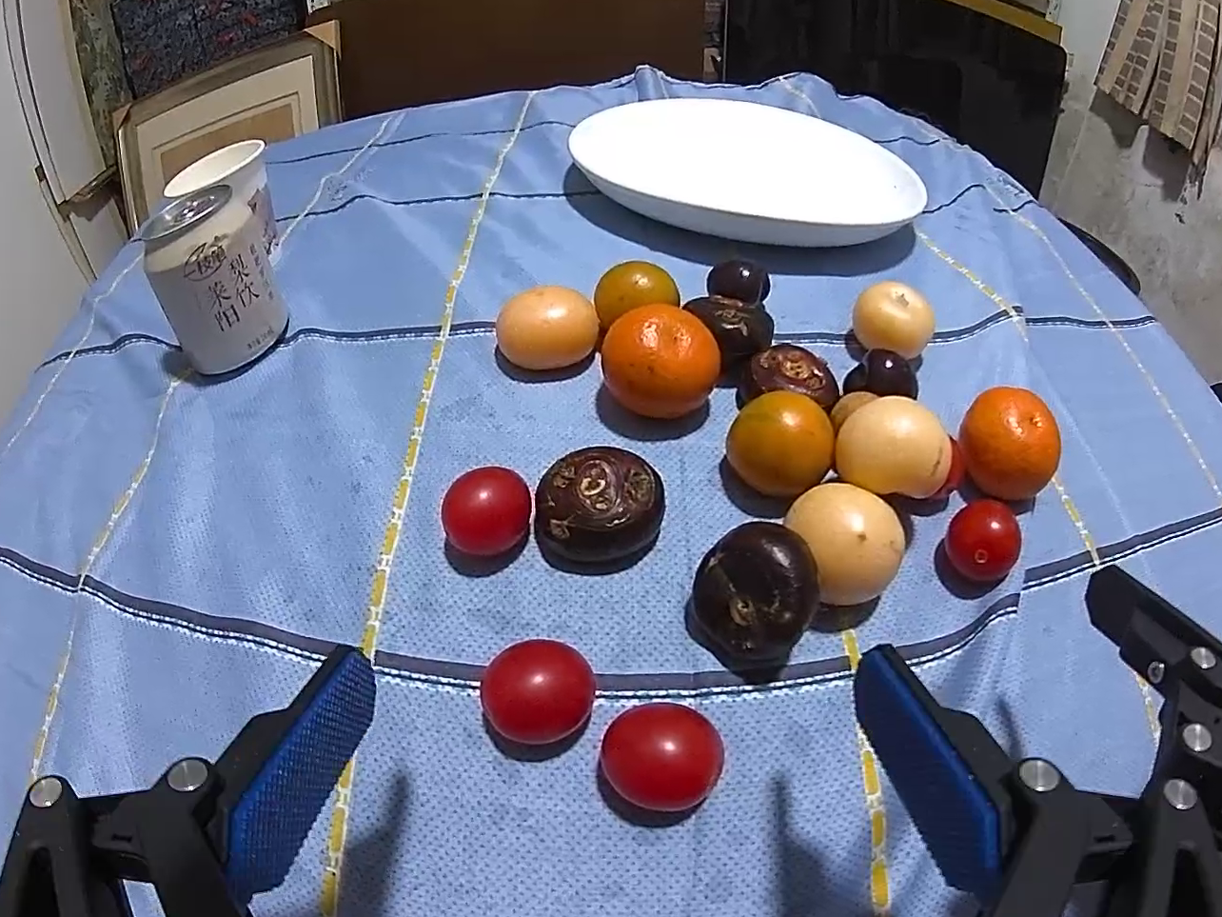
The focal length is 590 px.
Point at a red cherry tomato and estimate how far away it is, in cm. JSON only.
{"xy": [660, 753], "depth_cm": 13.4}
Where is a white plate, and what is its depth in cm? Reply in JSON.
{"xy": [756, 173], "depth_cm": 39.2}
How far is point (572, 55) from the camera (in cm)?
104.6
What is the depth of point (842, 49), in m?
1.90
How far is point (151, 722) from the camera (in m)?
0.15
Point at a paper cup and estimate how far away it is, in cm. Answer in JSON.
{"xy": [238, 165], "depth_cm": 26.1}
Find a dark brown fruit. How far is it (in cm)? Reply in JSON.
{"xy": [602, 495], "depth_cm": 18.9}
